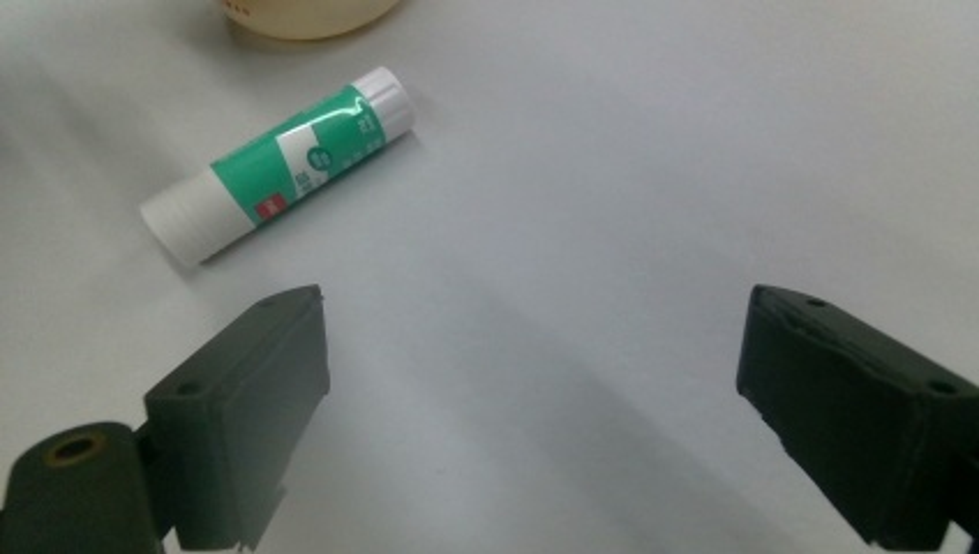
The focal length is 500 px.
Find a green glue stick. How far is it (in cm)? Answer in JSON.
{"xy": [215, 206], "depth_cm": 16.3}
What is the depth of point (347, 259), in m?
0.17
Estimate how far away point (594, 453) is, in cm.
14.0
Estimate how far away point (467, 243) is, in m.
0.17
